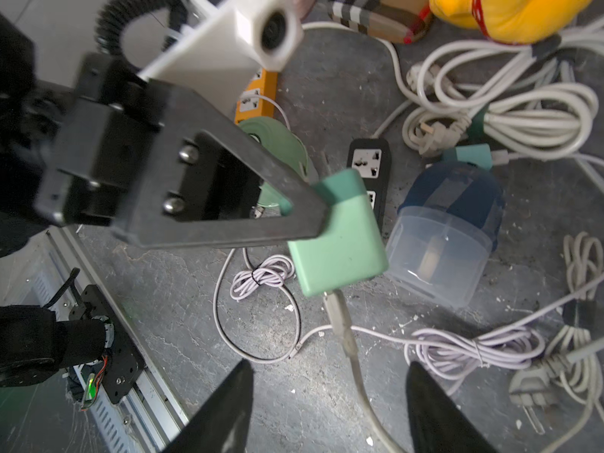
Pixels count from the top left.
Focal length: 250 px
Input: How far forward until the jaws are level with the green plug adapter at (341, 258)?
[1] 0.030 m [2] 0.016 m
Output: 1
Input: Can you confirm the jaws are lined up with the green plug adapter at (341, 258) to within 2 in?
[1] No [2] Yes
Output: 2
